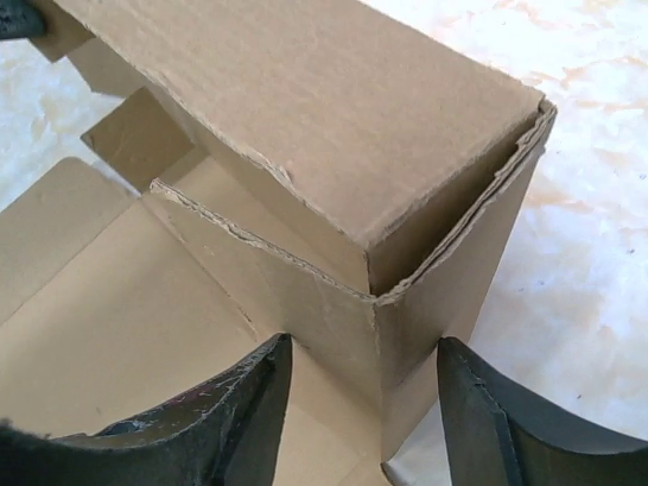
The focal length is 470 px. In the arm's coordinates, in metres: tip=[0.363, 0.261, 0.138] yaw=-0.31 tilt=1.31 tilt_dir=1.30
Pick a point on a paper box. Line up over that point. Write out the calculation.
Paper box: pixel (332, 166)
Where the gripper would land: (359, 352)
Error right in the picture ≈ 0.005 m (measured parallel to the ground, though from here the point appears left of the landing spot)
Error up in the picture ≈ 0.024 m
Picture right, in the arm's axes = (cos(yaw), sin(yaw)) = (cos(-0.31), sin(-0.31)) = (0.952, -0.305)
Picture up, in the arm's axes = (-sin(yaw), cos(yaw)) = (0.305, 0.952)
Move = error right * picture right + error up * picture up = 0.005 * (0.952, -0.305) + 0.024 * (0.305, 0.952) = (0.012, 0.021) m
New position = tip + move = (0.363, 0.261) + (0.012, 0.021) = (0.375, 0.282) m
Length of the move = sqrt(0.012^2 + 0.021^2) = 0.024 m
Lined up to begin with (within 0.02 m)? 0.024 >= 0.02, so no
